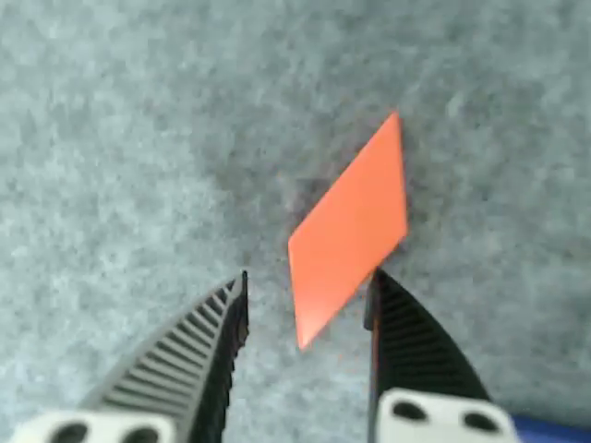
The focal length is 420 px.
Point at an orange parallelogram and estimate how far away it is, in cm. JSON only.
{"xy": [319, 248], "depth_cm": 12.3}
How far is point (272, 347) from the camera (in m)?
0.143
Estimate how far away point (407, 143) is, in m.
0.124
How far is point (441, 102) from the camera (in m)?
0.120
